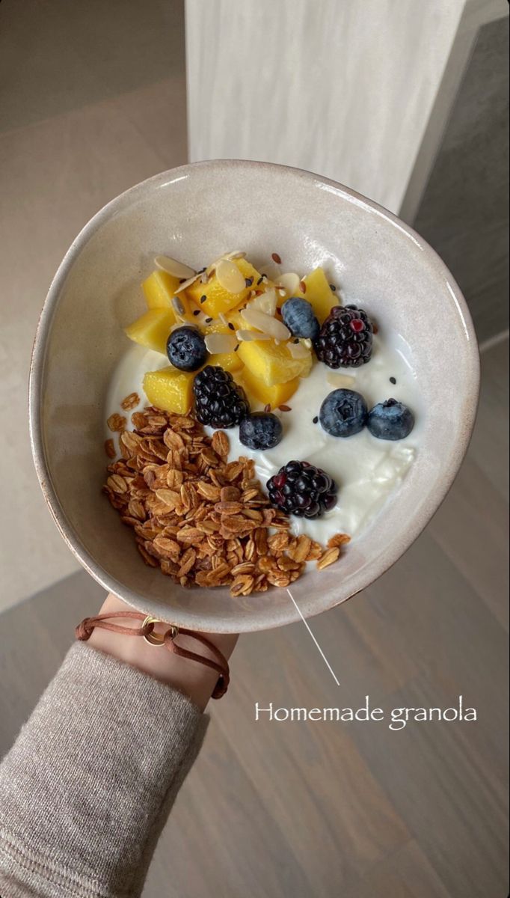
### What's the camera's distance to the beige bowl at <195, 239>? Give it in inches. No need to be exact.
15 inches.

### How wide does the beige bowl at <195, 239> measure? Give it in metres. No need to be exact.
0.16 metres.

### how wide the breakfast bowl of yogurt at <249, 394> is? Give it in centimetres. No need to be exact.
16 centimetres.

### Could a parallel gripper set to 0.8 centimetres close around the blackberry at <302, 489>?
No.

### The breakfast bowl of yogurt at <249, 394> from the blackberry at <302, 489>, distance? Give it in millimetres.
45 millimetres.

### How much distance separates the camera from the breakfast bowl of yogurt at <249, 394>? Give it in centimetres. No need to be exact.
38 centimetres.

